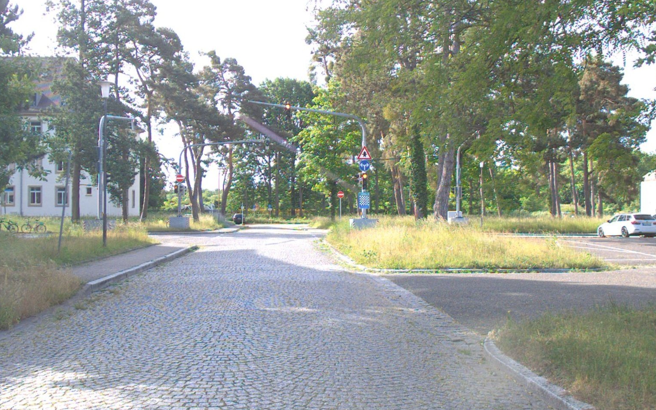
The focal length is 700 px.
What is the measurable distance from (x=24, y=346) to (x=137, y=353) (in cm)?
180

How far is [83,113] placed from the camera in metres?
50.5

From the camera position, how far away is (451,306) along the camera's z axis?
1176 cm

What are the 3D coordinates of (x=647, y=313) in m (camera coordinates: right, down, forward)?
(4.00, 1.29, 8.87)

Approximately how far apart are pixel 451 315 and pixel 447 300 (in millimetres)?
1526

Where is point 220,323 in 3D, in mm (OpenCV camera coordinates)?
(-1470, 1533, 9451)

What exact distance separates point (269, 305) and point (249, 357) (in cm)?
405

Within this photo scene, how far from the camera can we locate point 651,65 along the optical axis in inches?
193

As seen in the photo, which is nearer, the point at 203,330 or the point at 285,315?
the point at 203,330

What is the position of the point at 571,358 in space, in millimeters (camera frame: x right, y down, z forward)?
(2279, 1377, 6612)

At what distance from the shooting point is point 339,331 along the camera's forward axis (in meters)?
9.07

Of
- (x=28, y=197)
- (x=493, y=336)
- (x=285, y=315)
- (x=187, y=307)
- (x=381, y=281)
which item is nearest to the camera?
(x=493, y=336)

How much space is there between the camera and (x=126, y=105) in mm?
52701

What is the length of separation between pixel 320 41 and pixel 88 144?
4248cm

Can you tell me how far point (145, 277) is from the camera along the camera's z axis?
662 inches

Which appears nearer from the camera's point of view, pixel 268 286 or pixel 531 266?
pixel 268 286

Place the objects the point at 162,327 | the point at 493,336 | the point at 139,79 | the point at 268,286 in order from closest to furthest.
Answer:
the point at 493,336
the point at 162,327
the point at 268,286
the point at 139,79

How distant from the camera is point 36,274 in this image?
13.5 metres

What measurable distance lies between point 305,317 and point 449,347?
8.26ft

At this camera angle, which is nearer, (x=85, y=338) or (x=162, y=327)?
(x=85, y=338)

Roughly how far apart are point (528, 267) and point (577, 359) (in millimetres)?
13023

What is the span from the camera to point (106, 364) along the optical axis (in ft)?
22.8

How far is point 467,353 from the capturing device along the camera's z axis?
8036mm
